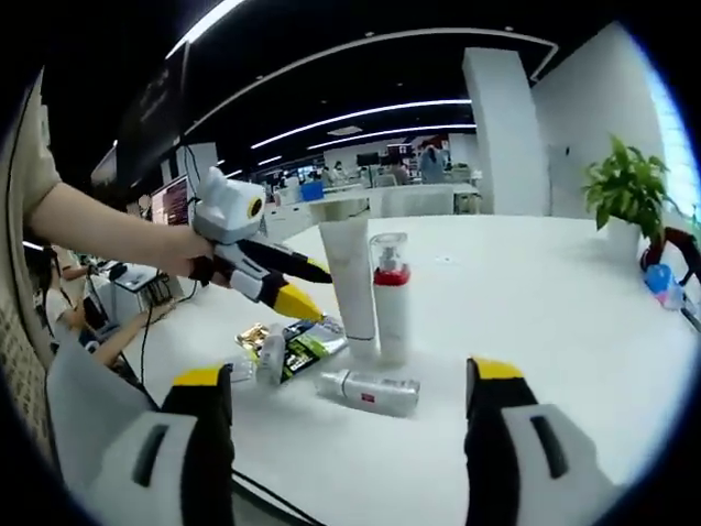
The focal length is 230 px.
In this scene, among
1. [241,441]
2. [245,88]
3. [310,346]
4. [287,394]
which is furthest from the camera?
[245,88]

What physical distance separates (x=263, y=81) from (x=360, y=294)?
11.770 feet

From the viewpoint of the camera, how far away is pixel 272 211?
10.093ft

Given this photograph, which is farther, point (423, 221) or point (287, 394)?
point (423, 221)

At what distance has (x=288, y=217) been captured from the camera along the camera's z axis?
2.99 m

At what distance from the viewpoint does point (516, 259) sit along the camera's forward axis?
49.5 centimetres

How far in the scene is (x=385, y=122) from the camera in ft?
15.58

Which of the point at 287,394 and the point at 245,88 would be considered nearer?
the point at 287,394

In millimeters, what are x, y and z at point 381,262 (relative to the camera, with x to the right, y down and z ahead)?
(33, -1, 250)

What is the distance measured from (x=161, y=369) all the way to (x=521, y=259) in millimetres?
856

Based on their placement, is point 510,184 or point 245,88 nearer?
point 510,184

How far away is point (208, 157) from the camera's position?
4068mm

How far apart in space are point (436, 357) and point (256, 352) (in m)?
0.28

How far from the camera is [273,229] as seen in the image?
3164 mm

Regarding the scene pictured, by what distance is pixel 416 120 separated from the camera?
4535mm

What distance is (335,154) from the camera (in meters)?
5.31

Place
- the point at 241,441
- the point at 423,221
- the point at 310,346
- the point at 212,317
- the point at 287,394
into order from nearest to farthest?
the point at 241,441
the point at 287,394
the point at 310,346
the point at 212,317
the point at 423,221

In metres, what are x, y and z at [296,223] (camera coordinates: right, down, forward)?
(-0.711, -0.516, 2.970)

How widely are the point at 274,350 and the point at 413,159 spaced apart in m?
5.09

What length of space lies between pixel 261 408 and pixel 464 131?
19.493 ft

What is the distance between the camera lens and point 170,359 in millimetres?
320

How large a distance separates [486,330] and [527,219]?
0.86m

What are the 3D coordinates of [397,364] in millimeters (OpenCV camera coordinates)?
(63, 135, 281)
